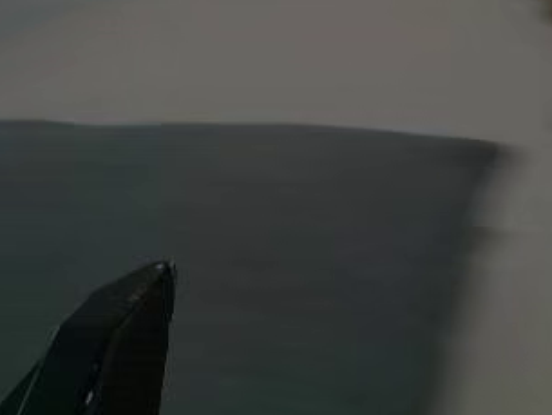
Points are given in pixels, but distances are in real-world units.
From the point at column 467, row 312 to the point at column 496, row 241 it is 6.3 centimetres.
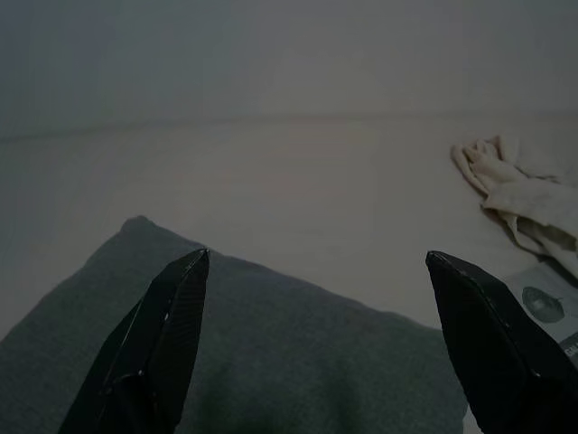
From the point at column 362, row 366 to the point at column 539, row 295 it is 29.9 centimetres.
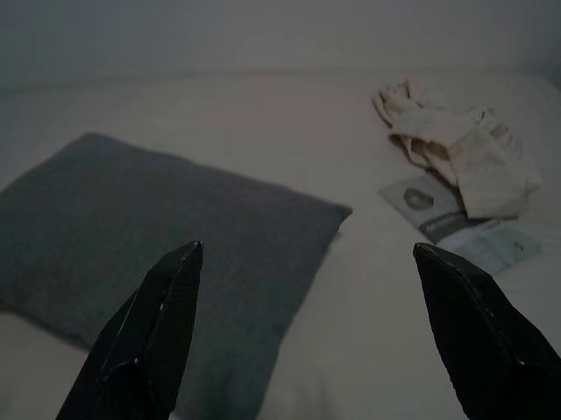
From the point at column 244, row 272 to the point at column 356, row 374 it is 15.0 centimetres.
